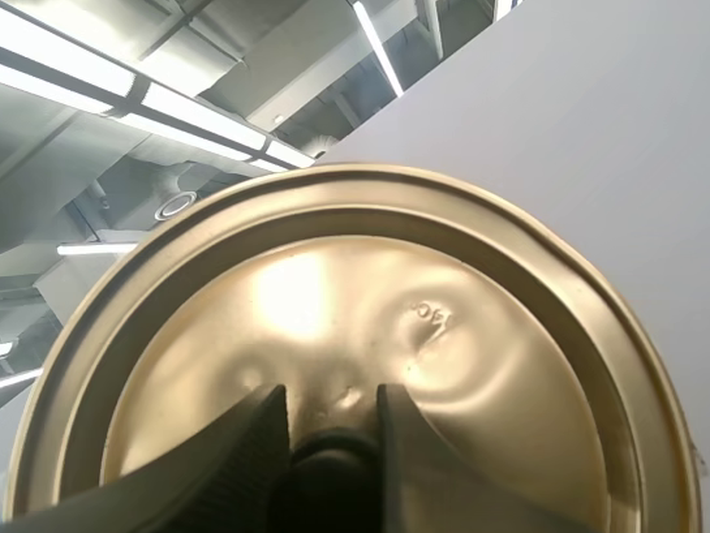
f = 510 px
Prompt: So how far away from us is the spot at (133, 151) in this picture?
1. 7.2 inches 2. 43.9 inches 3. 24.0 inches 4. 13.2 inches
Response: 2. 43.9 inches

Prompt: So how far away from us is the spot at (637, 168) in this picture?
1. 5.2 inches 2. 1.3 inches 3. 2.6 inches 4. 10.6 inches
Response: 4. 10.6 inches

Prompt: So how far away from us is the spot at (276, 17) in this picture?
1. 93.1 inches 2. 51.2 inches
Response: 2. 51.2 inches

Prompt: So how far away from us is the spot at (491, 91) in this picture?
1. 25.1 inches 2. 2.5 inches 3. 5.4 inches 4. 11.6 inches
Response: 4. 11.6 inches

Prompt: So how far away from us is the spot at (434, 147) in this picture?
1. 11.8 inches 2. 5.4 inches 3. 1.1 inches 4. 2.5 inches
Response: 1. 11.8 inches

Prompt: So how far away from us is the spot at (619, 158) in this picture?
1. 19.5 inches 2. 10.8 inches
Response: 2. 10.8 inches

